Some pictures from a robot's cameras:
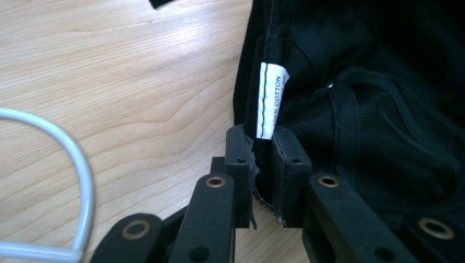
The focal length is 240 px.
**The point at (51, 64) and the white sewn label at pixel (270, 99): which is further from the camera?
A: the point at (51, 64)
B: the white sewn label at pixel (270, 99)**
A

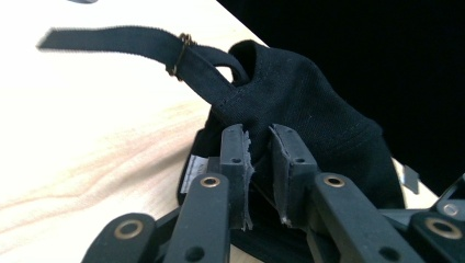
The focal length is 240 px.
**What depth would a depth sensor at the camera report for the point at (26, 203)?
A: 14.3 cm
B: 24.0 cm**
A

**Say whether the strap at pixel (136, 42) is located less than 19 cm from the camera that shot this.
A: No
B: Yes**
B

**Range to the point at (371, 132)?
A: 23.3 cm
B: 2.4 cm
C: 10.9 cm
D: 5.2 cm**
C

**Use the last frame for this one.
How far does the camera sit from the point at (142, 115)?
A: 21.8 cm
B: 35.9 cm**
A

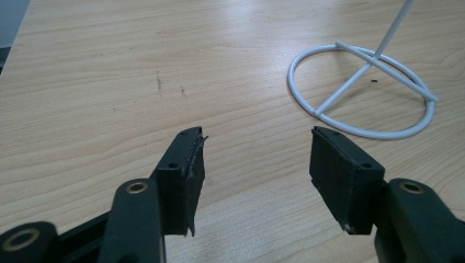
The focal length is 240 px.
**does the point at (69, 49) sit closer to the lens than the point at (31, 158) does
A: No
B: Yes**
A

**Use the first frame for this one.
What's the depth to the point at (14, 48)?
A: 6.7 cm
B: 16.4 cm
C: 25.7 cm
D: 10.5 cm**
B

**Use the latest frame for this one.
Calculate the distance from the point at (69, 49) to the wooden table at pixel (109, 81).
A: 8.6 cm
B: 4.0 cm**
A

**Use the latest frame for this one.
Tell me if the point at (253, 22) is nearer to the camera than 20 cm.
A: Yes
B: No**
B

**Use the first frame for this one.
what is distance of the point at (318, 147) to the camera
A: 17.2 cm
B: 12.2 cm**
B

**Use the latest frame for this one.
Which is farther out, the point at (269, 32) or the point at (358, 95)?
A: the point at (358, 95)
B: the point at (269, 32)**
B

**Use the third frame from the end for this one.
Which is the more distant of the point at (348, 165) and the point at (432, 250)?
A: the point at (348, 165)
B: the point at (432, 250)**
A

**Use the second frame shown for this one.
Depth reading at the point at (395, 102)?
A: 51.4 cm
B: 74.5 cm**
B

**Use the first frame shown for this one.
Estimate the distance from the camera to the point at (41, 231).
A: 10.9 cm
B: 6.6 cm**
A

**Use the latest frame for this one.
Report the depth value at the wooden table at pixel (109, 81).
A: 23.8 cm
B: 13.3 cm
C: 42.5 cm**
A

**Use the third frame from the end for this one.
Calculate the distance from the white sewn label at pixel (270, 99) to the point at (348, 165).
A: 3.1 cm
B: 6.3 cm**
B

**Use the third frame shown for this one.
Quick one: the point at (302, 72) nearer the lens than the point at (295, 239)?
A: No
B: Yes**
A

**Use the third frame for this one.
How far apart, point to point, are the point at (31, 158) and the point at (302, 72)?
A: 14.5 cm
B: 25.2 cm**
B

